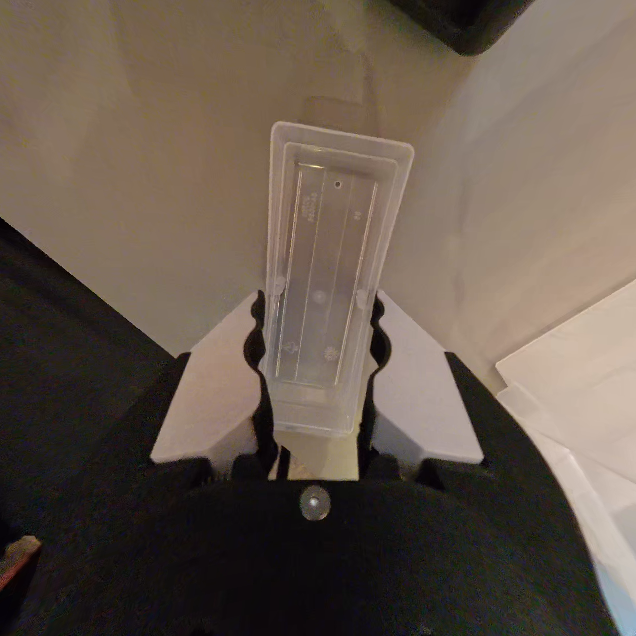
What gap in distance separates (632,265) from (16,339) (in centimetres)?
40.2

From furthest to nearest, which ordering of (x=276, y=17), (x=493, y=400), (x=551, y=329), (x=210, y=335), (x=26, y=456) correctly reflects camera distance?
(x=26, y=456)
(x=551, y=329)
(x=276, y=17)
(x=210, y=335)
(x=493, y=400)

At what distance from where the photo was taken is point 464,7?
0.11m

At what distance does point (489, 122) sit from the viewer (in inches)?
5.37

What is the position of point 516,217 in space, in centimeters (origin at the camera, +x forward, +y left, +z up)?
(15.1, -11.2, 5.7)

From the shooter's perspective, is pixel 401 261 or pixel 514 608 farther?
pixel 401 261

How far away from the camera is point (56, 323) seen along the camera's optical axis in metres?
0.19

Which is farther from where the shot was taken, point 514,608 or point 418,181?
point 418,181

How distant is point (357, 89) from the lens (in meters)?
0.13

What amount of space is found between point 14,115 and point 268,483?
0.704 ft

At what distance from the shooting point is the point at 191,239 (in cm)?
15.5

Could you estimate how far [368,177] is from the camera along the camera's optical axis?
13.9 cm

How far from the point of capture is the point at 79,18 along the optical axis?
12.4 cm

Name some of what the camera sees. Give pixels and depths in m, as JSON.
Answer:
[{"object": "pale tabletop", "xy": [137, 137], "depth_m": 0.139}]

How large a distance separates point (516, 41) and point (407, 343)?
0.16m

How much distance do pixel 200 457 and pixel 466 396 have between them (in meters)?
0.07

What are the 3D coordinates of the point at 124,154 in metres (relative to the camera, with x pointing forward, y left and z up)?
(0.141, 0.103, 0.086)

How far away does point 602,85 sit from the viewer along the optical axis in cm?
13.1
